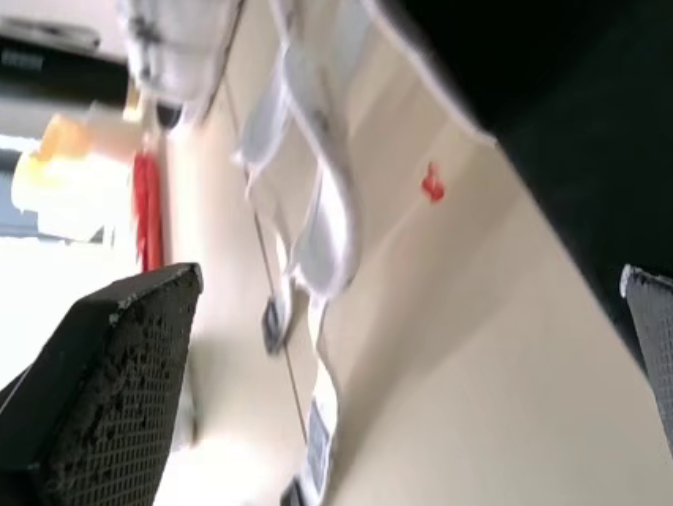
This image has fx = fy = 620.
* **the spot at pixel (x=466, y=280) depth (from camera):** 7.0 inches
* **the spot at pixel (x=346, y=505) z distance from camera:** 9.5 inches
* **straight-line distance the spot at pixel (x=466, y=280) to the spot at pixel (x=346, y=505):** 4.5 inches
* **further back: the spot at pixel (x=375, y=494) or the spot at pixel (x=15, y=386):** the spot at pixel (x=375, y=494)
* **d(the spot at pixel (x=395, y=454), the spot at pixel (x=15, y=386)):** 6.6 inches
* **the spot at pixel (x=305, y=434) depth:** 11.0 inches
